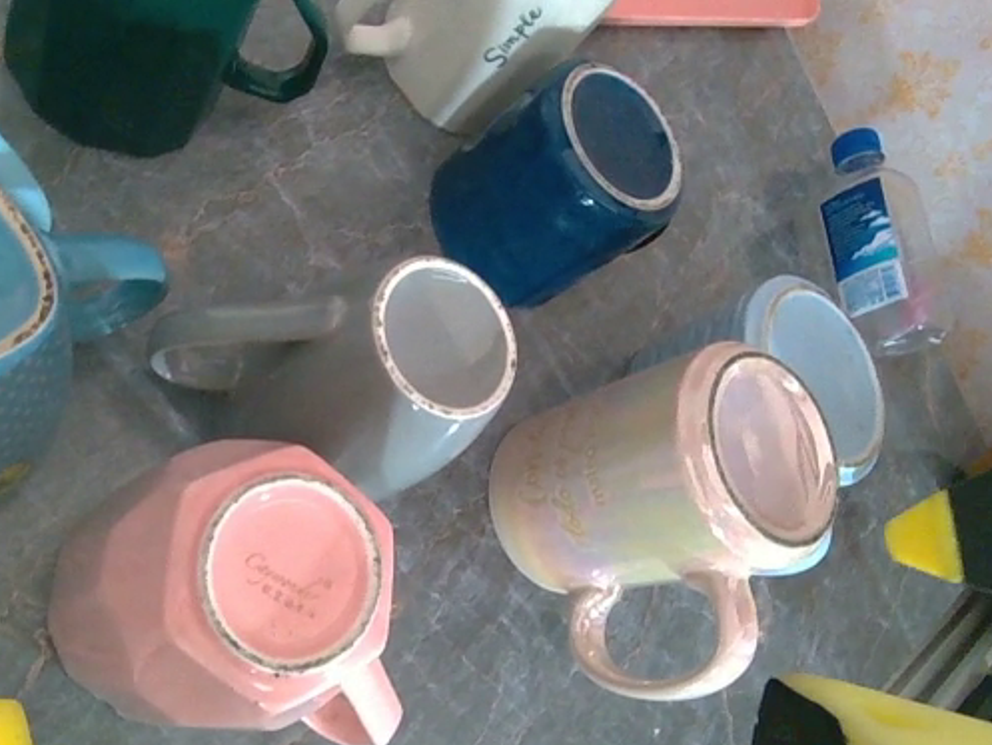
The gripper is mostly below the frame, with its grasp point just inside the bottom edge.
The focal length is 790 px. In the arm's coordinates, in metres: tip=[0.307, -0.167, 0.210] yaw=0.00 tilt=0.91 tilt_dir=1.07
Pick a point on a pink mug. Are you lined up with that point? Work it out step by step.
Pink mug: pixel (222, 594)
Spot straight below the gripper: (145, 698)
Gap right in the picture ≈ 0.008 m
Gap up in the picture ≈ 0.023 m
Picture right, in the arm's axes = (cos(yaw), sin(yaw)) = (cos(0.00), sin(0.00)) = (1.000, 0.000)
Picture up, in the arm's axes = (-sin(yaw), cos(yaw)) = (0.000, 1.000)
Move = gap right · picture right + gap up · picture up = 0.008 · (1.000, 0.000) + 0.023 · (0.000, 1.000) = (0.008, 0.023) m
Goal = tip + move = (0.307, -0.167) + (0.008, 0.023) = (0.315, -0.144) m
Length of the move = √(0.008² + 0.023²) = 0.024 m
Lined up (within 0.02 m)? 0.024 ≥ 0.02, so no
